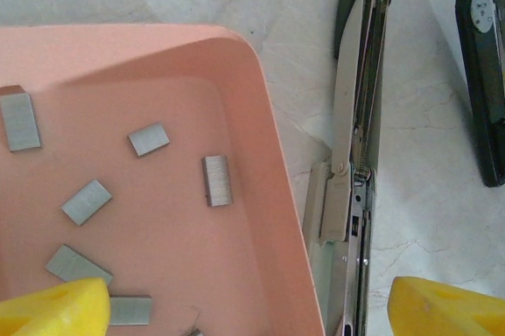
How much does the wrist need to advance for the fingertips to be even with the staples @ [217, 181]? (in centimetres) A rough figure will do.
9 centimetres
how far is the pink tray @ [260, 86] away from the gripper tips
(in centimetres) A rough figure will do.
10 centimetres
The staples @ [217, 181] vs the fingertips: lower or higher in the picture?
Higher
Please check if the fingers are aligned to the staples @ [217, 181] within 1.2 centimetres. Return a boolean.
False
